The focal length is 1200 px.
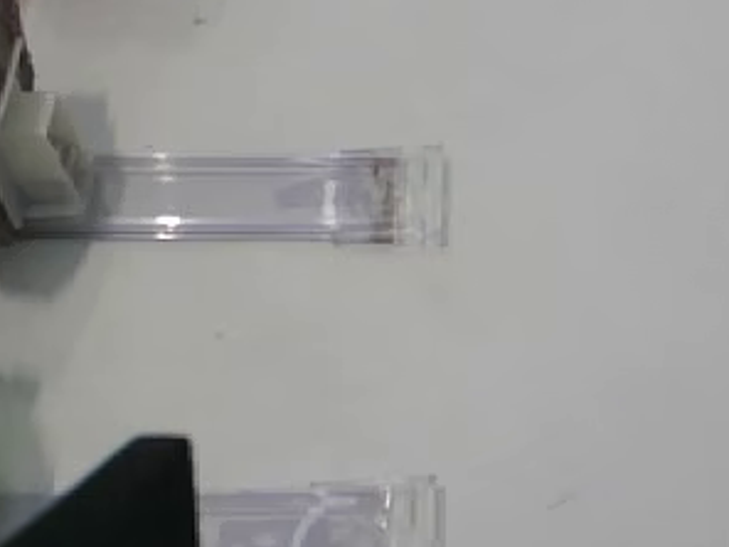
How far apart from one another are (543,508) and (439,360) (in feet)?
0.189

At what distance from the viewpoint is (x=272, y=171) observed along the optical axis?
42.0 centimetres

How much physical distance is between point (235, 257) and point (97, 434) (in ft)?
0.240

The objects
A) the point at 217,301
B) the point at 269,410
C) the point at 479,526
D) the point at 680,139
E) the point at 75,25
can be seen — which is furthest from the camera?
the point at 75,25

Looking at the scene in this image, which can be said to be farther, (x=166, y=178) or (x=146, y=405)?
(x=166, y=178)

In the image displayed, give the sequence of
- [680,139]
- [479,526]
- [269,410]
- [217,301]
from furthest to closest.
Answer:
[680,139] → [217,301] → [269,410] → [479,526]

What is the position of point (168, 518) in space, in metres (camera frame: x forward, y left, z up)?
(0.111, 0.018, -0.022)

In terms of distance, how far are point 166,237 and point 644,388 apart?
16.3 cm

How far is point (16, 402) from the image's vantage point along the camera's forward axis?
37.1 centimetres

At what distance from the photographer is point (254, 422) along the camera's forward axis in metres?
0.362

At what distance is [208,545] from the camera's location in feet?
1.112

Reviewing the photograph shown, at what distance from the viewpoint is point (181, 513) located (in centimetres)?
11.5

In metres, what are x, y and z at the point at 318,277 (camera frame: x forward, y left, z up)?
(0.392, 0.015, -0.001)

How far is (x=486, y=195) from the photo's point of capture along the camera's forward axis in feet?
1.339

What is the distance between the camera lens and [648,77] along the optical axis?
437 millimetres

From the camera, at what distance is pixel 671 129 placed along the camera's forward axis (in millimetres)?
422

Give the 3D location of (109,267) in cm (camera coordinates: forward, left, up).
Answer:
(39.9, 8.2, 0.2)

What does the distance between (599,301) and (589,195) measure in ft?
0.144

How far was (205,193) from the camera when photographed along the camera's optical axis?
1.363ft

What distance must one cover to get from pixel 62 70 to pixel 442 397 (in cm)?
19.7

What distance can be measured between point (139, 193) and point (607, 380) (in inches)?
6.71

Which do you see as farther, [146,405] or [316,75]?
[316,75]

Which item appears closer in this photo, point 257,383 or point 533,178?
point 257,383
